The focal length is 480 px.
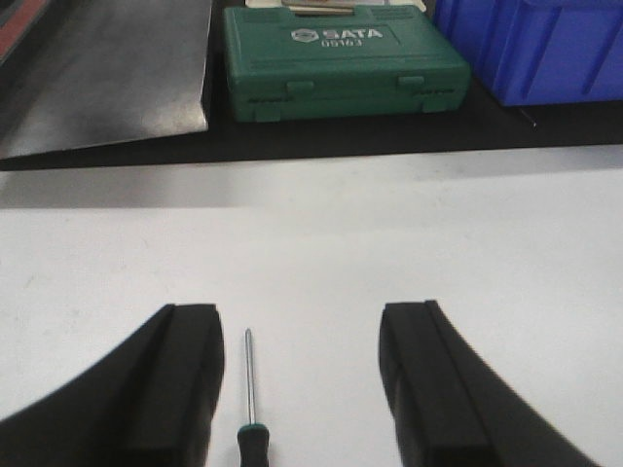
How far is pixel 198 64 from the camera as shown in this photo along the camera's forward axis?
2.361ft

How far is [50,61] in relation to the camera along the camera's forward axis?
76.4 cm

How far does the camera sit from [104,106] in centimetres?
65.3

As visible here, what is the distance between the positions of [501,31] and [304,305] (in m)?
0.506

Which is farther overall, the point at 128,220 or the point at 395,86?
the point at 395,86

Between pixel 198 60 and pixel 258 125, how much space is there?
14.8cm

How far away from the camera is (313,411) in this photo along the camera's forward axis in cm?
41.5

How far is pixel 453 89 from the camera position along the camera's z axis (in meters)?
0.694

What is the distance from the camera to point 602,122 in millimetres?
741

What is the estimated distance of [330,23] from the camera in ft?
2.523

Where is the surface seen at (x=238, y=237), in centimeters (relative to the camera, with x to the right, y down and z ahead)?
(-7.4, 2.9, 56.8)

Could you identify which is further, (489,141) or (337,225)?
(489,141)

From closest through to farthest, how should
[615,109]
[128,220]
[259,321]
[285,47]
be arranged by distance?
[259,321], [128,220], [285,47], [615,109]

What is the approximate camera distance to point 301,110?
67.7 centimetres

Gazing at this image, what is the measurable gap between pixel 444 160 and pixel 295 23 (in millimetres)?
317

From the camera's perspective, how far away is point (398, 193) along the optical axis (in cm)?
63.9

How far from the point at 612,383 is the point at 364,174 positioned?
0.365m

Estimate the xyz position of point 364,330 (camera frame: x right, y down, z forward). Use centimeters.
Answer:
(6.4, 11.6, 47.8)

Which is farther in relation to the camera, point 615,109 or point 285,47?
point 615,109

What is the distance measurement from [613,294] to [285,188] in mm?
395

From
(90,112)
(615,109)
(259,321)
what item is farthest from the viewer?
(615,109)

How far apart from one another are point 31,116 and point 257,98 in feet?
0.990

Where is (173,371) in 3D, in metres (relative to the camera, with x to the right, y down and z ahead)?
(-0.024, 0.029, 0.090)
